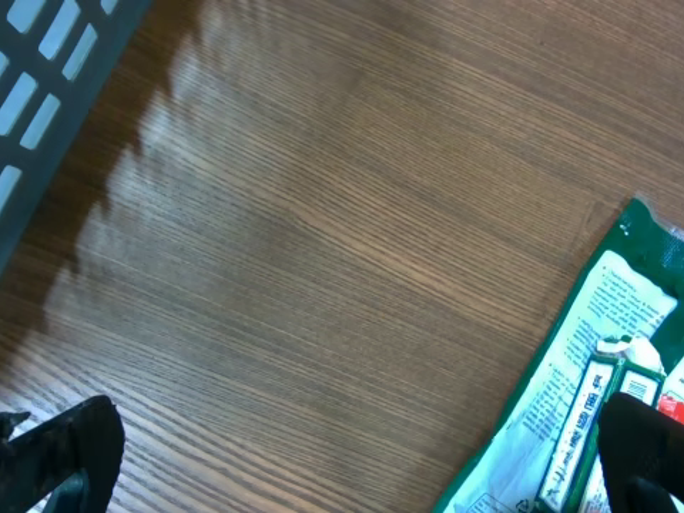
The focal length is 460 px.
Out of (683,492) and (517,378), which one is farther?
(517,378)

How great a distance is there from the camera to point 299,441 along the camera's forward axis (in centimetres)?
26.0

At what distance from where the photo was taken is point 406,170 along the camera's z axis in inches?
10.85

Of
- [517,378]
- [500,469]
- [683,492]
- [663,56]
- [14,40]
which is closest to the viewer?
[683,492]

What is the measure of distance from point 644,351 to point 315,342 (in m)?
0.190

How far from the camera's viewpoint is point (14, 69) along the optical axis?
19.5 cm

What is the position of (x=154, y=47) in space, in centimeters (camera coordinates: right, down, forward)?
(-10.9, -12.1, 27.3)

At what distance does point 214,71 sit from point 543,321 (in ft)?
0.805

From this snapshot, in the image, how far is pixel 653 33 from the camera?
0.293 metres

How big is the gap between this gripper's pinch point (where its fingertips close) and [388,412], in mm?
179

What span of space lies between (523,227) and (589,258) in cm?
4.6

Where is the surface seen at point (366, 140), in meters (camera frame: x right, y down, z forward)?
(0.015, -0.069, 0.276)

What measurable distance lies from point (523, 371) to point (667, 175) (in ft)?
0.518

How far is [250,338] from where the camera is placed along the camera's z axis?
0.263 meters

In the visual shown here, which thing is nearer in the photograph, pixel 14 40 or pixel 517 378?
pixel 14 40

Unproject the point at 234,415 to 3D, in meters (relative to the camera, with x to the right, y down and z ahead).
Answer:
(-0.060, 0.088, 0.259)

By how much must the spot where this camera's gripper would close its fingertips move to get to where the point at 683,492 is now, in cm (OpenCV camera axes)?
(4.4, -0.1, -3.3)

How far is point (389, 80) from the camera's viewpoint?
28.0 cm

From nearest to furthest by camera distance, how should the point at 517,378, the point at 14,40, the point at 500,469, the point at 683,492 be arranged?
the point at 683,492 < the point at 14,40 < the point at 500,469 < the point at 517,378

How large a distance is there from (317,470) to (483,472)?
92 millimetres

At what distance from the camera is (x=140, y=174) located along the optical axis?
26.7 cm

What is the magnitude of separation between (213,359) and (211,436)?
0.138 feet

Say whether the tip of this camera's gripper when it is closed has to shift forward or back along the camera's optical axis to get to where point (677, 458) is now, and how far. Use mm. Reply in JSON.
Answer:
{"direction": "back", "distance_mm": 31}

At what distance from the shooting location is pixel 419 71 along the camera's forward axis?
28.1 centimetres

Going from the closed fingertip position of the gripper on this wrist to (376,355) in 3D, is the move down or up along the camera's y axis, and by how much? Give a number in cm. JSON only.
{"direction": "down", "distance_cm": 2.3}

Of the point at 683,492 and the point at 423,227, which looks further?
the point at 423,227

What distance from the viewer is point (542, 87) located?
286mm
